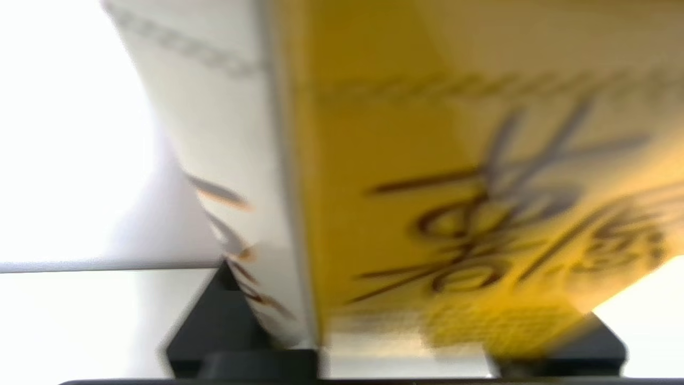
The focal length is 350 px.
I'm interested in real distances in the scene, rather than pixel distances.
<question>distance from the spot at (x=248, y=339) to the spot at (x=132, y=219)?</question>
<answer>approx. 5.9 in</answer>
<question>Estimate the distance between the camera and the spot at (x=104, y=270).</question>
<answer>approx. 8.6 in</answer>
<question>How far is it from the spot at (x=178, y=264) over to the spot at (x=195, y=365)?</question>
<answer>approx. 6.6 in</answer>
